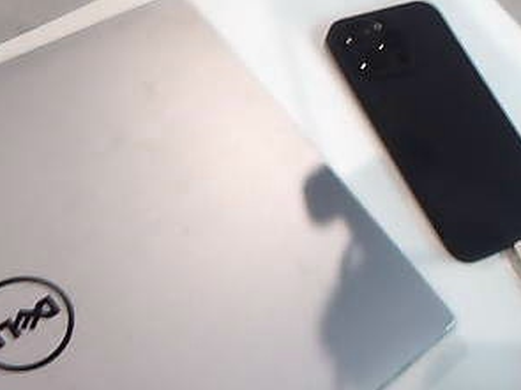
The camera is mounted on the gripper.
- Longest visible extent of the phone? Measure in cm. Just the number.
= 16.0
- what is distance of the phone to the camera
Measure in cm. Just the number.
= 44.0
